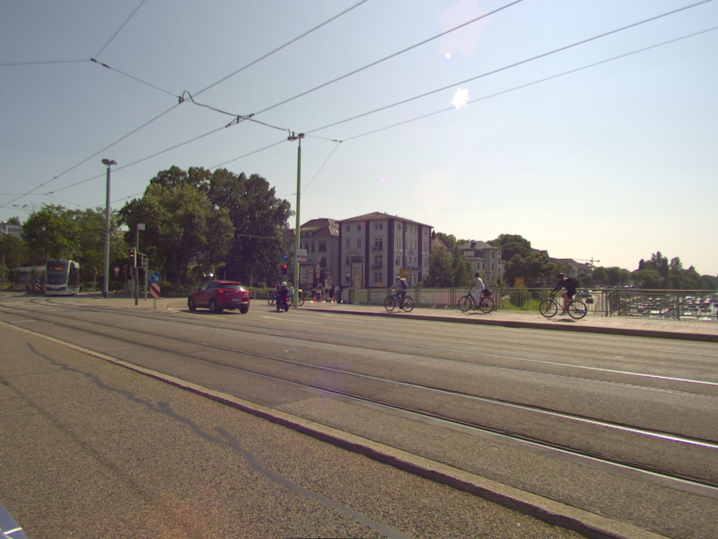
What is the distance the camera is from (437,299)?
80.6 ft

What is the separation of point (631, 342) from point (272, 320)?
37.6 feet

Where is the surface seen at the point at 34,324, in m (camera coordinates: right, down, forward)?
(-10.50, 1.72, 13.88)

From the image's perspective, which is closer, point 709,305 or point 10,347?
point 10,347

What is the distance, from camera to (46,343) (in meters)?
9.53

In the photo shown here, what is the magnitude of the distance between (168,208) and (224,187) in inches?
881

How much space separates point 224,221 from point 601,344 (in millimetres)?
48718

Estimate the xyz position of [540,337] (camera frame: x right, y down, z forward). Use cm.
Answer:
(498, 181, 1273)

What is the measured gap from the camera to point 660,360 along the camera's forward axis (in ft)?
29.3

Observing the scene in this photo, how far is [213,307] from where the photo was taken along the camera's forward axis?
2016 centimetres

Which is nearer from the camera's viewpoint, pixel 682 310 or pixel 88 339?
pixel 88 339

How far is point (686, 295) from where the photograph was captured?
1749 cm

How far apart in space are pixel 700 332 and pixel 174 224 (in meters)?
47.7

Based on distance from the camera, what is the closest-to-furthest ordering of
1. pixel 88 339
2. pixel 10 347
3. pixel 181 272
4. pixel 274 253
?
pixel 10 347 → pixel 88 339 → pixel 181 272 → pixel 274 253

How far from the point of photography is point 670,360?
891 centimetres

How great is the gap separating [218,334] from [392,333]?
15.6 ft

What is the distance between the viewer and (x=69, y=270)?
143ft

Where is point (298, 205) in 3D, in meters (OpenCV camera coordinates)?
(-3.88, -3.91, 28.16)

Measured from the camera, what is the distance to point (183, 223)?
50.9 m

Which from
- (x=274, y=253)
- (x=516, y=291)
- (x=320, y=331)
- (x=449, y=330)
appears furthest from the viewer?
(x=274, y=253)

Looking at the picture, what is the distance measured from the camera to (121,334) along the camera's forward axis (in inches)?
438

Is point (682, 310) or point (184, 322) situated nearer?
point (184, 322)

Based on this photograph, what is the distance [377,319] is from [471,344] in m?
8.54
